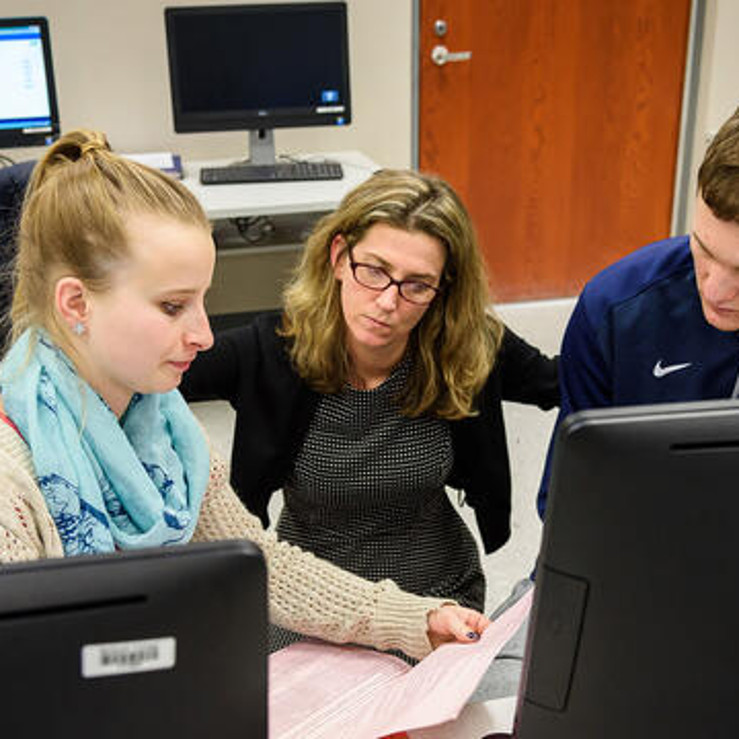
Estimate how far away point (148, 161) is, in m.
3.152
